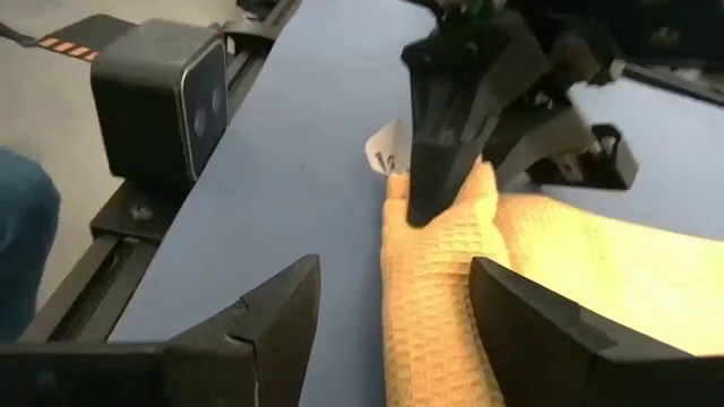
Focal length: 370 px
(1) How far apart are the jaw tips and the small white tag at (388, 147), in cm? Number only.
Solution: 7.9
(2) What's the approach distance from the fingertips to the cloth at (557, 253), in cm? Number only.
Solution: 5.2
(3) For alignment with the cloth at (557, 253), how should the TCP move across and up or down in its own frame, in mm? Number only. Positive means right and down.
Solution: [78, 24]
